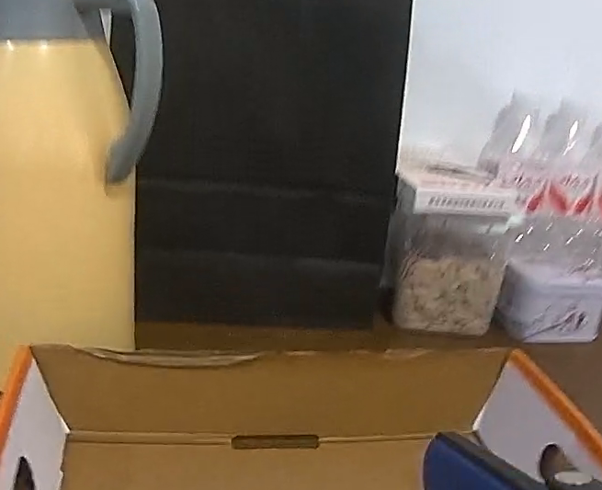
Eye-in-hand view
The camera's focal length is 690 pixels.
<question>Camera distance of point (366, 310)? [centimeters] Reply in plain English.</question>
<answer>Point (366, 310) sits 63.0 cm from the camera.</answer>
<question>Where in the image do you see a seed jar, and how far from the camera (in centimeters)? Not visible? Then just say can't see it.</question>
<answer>(451, 263), 61.6 cm</answer>
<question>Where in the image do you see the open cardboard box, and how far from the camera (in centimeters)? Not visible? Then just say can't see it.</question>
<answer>(267, 382), 43.0 cm</answer>
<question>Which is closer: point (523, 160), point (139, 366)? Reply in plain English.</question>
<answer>Between point (523, 160) and point (139, 366), the one more in the foreground is point (139, 366).</answer>
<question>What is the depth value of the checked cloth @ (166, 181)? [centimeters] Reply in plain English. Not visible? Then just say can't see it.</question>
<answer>can't see it</answer>
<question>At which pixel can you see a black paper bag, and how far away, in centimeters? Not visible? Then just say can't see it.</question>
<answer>(267, 134), 57.7 cm</answer>
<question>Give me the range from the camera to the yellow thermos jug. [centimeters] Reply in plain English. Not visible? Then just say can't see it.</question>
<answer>The z-distance from the camera to the yellow thermos jug is 42.1 cm.</answer>
